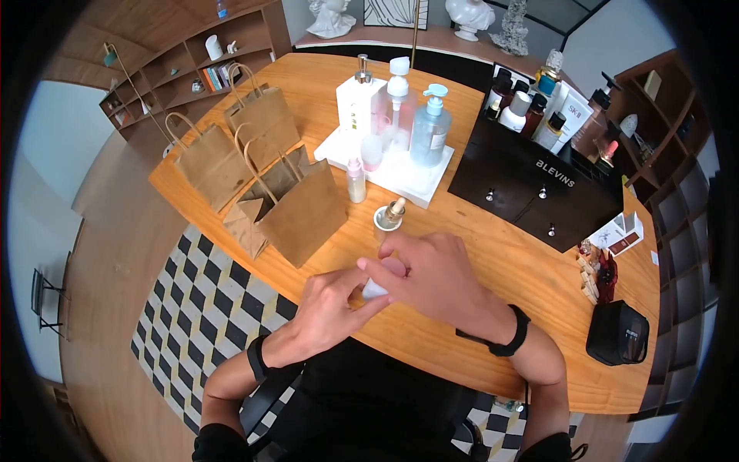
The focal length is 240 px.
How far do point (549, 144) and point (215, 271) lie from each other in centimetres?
148.4

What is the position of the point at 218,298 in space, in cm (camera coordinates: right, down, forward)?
(-81.7, 37.3, 107.0)

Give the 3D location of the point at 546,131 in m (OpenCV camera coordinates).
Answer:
(0.263, -0.144, 0.246)

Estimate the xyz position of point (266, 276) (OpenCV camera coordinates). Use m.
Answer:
(-0.171, 0.078, 0.373)

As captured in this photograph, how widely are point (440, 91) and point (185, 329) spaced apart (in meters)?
1.56

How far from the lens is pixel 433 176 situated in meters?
0.43

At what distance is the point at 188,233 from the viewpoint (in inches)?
49.04

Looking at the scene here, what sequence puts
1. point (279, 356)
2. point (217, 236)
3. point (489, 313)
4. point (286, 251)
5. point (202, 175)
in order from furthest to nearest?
point (217, 236), point (202, 175), point (286, 251), point (279, 356), point (489, 313)

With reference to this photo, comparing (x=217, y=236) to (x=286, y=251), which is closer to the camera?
(x=286, y=251)

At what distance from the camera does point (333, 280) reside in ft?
0.85

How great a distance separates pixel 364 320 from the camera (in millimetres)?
265

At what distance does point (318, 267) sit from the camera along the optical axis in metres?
0.38

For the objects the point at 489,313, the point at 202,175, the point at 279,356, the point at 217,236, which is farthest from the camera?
the point at 217,236

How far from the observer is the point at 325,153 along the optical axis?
0.45 m

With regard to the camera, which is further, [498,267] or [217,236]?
[217,236]

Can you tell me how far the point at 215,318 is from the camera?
3.327ft

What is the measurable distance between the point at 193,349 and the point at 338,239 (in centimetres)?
128.0

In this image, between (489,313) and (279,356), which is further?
(279,356)

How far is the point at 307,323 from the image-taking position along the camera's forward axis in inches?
9.85

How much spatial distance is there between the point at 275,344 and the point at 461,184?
471 millimetres

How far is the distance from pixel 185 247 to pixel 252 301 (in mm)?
660

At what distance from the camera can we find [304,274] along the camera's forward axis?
0.37 meters

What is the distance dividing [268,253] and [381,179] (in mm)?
246
